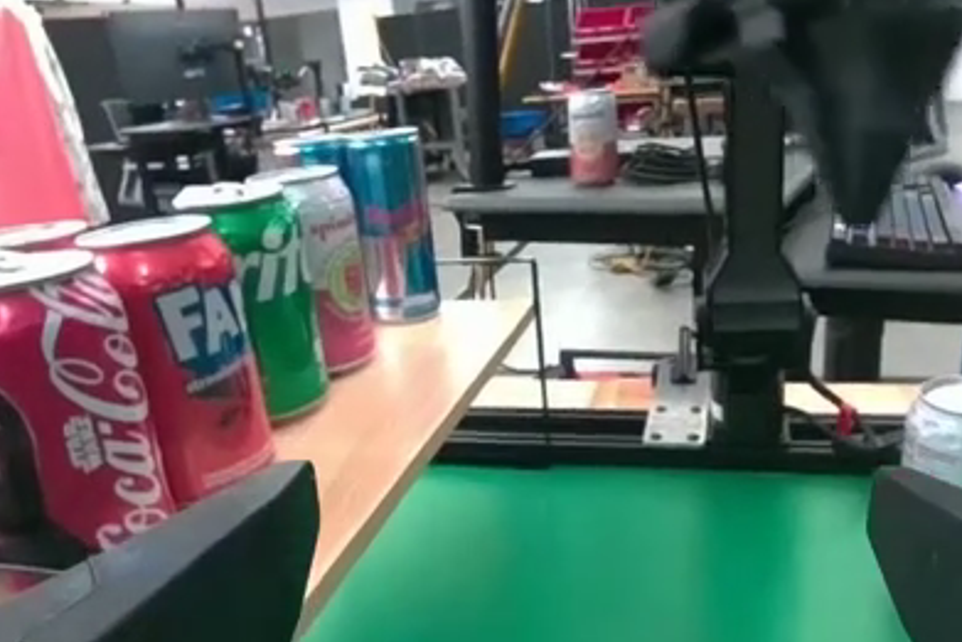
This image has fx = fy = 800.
Can you tell me whether the red can at pixel (163,257) is within 50 cm of the gripper's fingertips in a straight line? Answer: yes
camera frame: the location of the red can at pixel (163,257) relative to the Coke can at pixel (20,325), as left/right, up/down, forward/back distances? Answer: right 2.0 cm, up 3.0 cm, forward 6.0 cm
